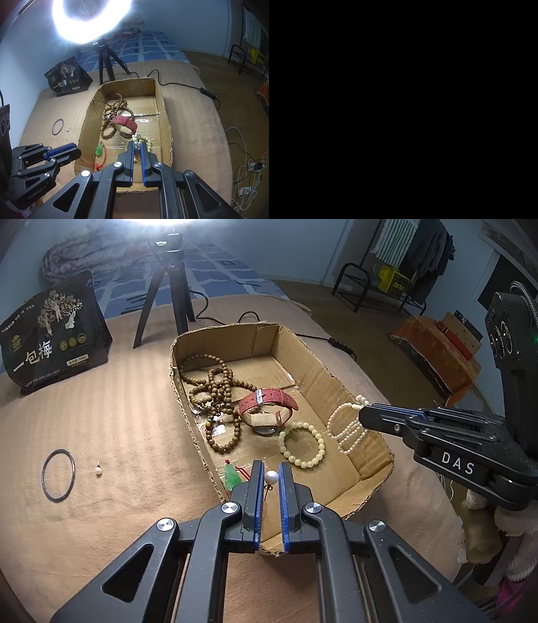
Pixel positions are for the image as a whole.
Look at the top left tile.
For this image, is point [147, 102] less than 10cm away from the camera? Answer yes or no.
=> No.
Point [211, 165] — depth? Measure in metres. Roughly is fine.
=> It's about 0.17m away.
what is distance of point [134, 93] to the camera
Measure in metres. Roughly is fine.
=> 0.31m or so.
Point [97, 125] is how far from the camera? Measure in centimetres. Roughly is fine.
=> 26cm.
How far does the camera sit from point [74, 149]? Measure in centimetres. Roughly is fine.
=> Somewhere near 13cm.
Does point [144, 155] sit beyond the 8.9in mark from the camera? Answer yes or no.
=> No.
